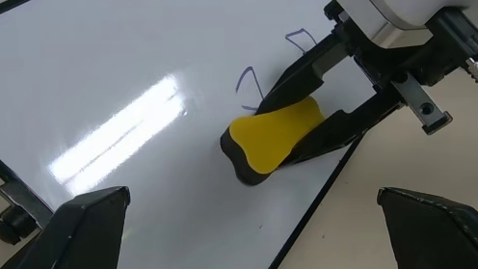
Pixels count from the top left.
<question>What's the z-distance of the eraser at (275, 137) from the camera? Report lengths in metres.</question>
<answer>Approx. 0.218 m</answer>
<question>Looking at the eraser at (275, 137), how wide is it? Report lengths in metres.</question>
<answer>Approx. 0.029 m</answer>
